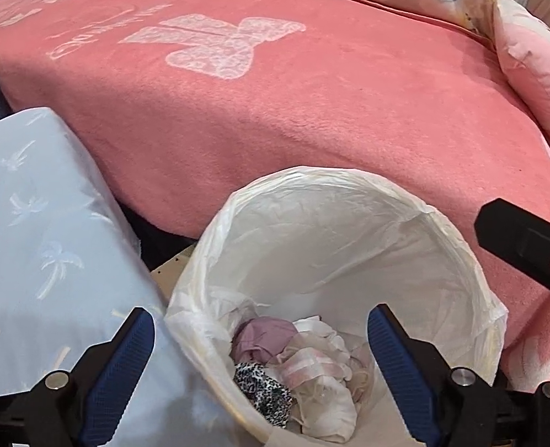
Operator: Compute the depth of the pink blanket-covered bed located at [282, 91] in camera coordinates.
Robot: 0.351 m
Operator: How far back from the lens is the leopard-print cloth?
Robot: 0.329 m
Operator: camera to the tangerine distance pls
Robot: This image doesn't seem to have a tangerine in it.
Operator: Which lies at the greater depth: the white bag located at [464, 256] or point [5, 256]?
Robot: the white bag located at [464, 256]
